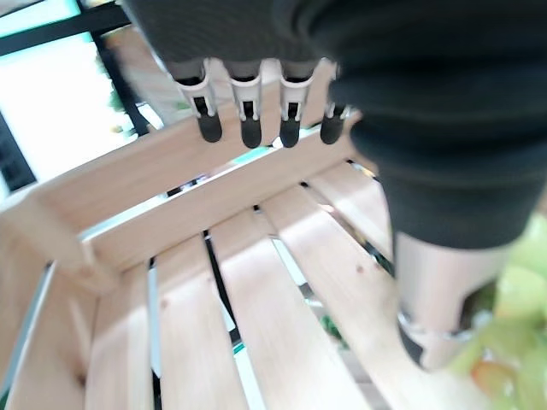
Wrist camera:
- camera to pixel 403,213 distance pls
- ~6.8 cm
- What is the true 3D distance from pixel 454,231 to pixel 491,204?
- ~0.9 cm
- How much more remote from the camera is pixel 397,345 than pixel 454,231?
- ~6.5 cm
